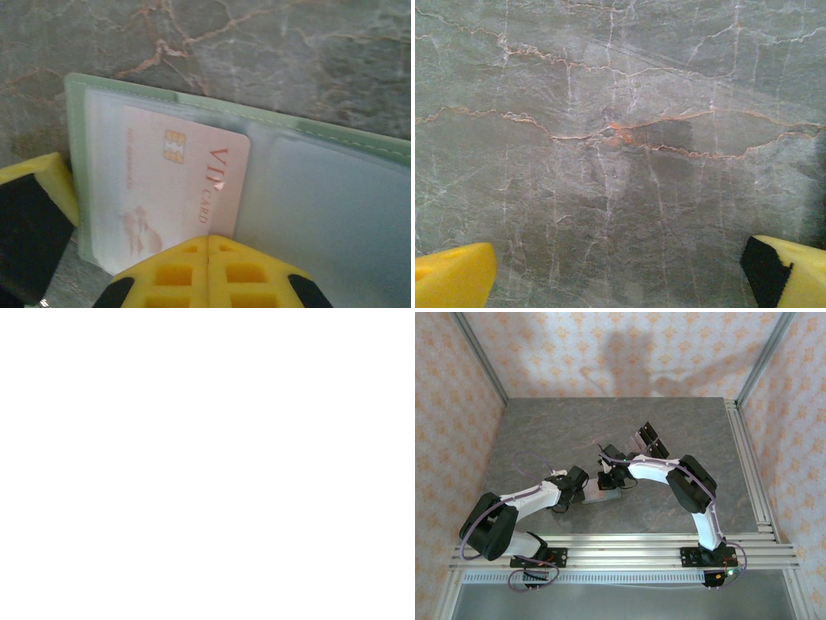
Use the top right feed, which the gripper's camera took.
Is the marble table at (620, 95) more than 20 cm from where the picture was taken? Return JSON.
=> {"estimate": false}
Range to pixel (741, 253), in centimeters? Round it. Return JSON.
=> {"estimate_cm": 9}
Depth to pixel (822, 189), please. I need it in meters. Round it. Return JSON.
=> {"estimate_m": 0.09}
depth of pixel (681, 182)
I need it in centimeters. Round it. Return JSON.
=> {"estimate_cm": 10}
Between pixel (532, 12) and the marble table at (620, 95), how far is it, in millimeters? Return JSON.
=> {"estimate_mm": 50}
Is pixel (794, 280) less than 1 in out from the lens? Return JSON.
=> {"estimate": false}
